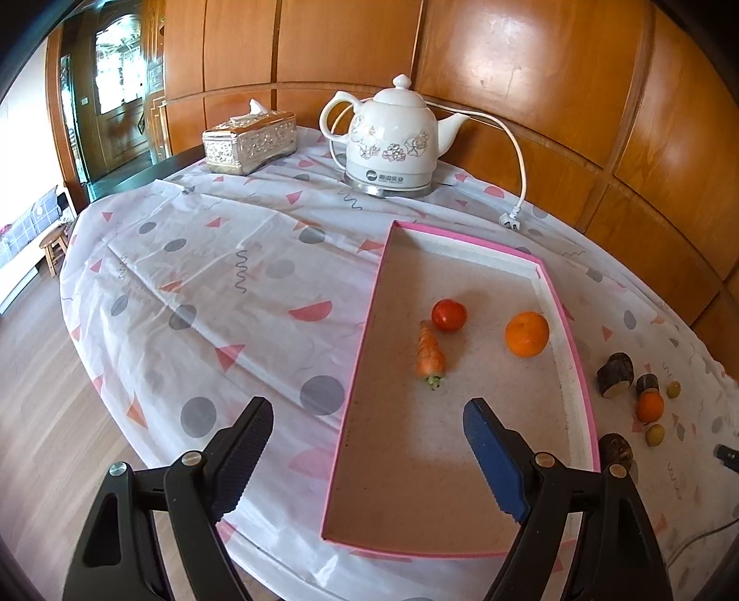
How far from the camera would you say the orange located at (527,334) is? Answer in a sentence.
The distance from the camera to the orange located at (527,334) is 0.206 m.

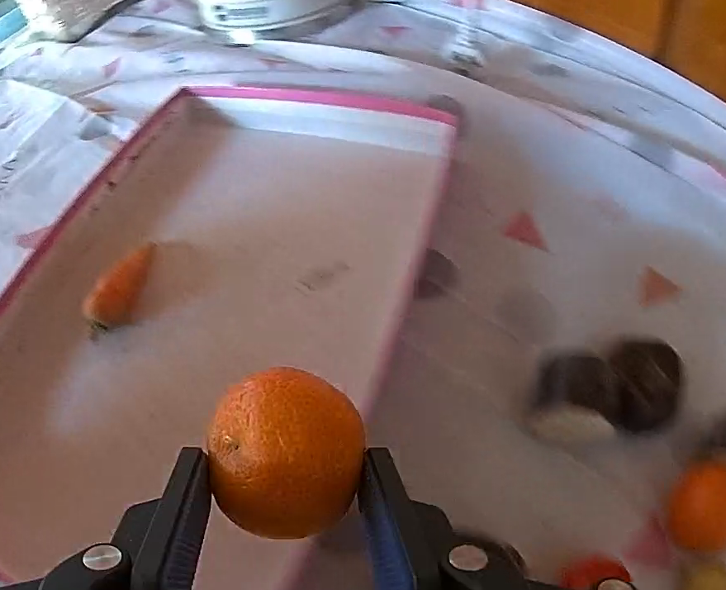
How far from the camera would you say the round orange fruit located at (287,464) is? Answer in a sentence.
The distance from the camera to the round orange fruit located at (287,464) is 0.098 m.

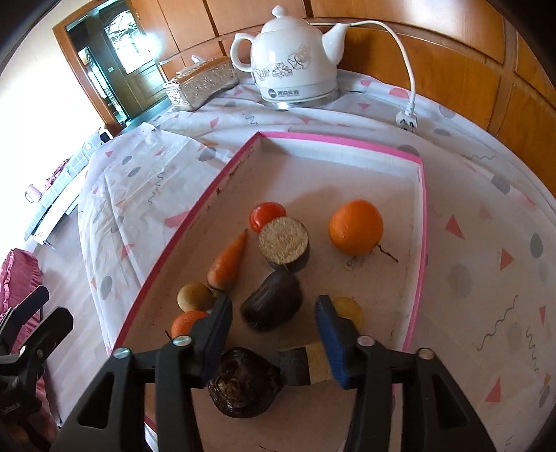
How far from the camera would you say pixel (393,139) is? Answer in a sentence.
The distance from the camera to pixel (393,139) is 0.186 m.

